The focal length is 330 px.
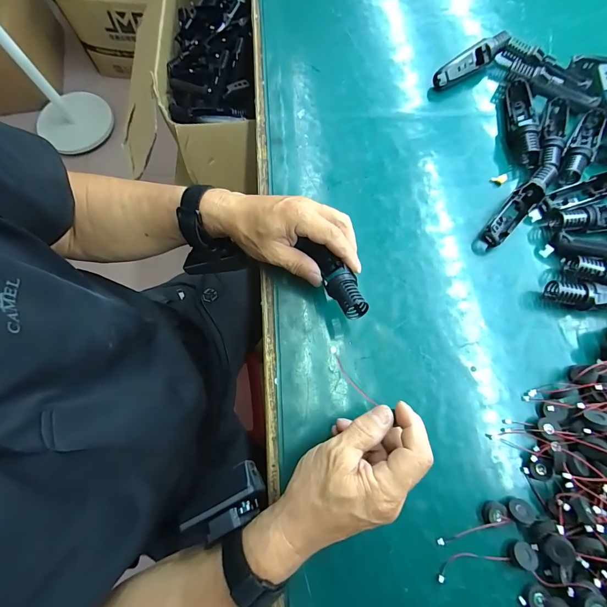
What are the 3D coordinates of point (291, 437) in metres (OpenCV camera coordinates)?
(-0.012, 0.133, 0.331)

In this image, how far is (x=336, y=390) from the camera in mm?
345

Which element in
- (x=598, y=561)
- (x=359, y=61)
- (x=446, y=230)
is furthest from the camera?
(x=359, y=61)

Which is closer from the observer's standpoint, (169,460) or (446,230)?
(169,460)

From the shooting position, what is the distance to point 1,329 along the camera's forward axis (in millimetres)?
202

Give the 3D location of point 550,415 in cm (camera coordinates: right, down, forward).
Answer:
(24.6, 11.2, 33.1)

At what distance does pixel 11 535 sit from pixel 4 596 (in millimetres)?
30

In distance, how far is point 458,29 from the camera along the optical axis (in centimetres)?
49.6

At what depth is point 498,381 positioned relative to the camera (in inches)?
13.74

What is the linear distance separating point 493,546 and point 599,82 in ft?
1.928

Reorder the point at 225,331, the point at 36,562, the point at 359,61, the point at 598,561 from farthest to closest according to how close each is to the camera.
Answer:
the point at 225,331
the point at 359,61
the point at 598,561
the point at 36,562

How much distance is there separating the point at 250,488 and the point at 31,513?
0.144 m

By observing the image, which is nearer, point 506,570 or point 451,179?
point 506,570

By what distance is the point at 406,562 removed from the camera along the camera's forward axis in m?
0.302

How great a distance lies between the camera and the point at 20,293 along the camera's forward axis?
8.68 inches

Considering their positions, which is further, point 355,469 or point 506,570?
point 506,570

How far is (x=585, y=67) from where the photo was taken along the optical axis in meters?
0.471

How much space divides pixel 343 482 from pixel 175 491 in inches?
7.88

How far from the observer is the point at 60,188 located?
0.329 metres

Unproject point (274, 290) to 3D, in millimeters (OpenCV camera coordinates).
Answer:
(-33, -15, 378)

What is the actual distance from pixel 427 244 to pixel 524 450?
23.7cm

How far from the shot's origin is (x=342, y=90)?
1.505 feet

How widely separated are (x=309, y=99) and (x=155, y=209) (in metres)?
0.266
